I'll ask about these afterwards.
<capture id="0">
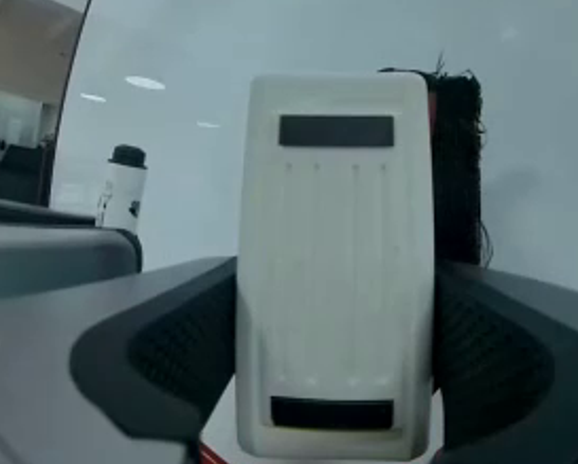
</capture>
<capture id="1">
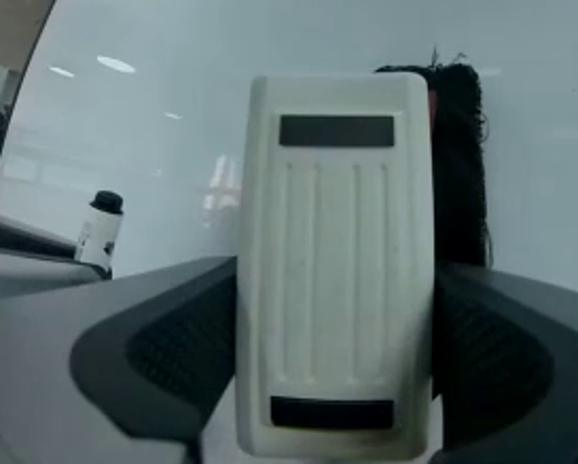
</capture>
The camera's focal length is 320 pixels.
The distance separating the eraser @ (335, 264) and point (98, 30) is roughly 358mm.
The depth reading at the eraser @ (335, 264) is 85mm.
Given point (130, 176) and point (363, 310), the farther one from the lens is point (130, 176).
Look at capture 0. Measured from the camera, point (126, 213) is 121mm away.
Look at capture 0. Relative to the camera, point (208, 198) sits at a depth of 235mm.
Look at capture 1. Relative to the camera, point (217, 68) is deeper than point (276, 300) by 81mm.
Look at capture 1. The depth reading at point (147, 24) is 219mm.
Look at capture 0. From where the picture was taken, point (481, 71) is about 109mm away.
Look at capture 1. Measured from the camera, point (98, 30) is 275mm away.
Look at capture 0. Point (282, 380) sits 92mm from the camera.
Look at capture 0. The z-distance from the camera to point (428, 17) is 118mm.
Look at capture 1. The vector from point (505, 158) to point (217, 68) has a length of 159mm.
